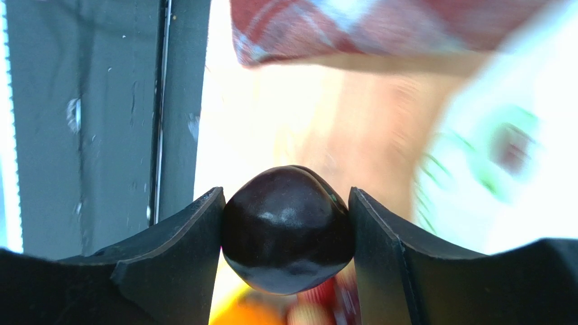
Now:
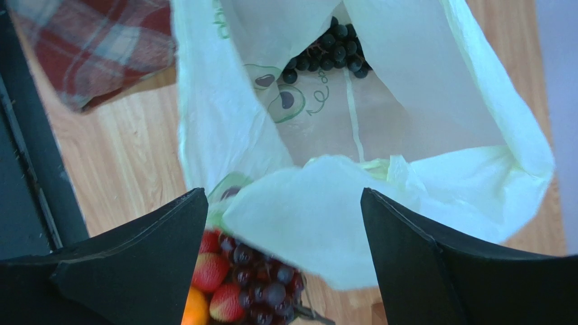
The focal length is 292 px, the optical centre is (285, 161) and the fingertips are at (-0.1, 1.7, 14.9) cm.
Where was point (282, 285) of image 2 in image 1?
out of view
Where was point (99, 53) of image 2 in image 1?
out of view
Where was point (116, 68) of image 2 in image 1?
[330, 32]
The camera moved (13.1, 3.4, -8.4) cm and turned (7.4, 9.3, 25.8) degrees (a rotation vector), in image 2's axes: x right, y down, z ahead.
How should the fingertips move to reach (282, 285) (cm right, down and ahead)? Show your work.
Match in image 1: out of view, so can't triangulate
Estimated depth ≈ 28.5 cm
Right of the camera = (x - centre x) * depth / focal length = (282 - 285) * 28.5 / 292 = -0.3 cm
Down from the camera = (y - centre y) * depth / focal length = (285 - 161) * 28.5 / 292 = 12.1 cm
From the fingertips = (right, down, depth) - fingertips = (-0.3, 12.1, 28.5) - (-0.1, 1.7, 14.9) = (-0.2, 10.4, 13.6) cm
Between the fingers? no
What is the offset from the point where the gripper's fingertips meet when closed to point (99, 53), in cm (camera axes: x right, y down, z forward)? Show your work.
Match in image 1: out of view, so can't triangulate
Estimated depth ≈ 29.4 cm
Right of the camera ≈ -18.9 cm
Down from the camera ≈ -11.1 cm
From the fingertips = (right, down, depth) - fingertips = (-18.9, -11.1, 29.4) - (-0.1, 1.7, 14.9) = (-18.8, -12.8, 14.5) cm
Between the fingers? no
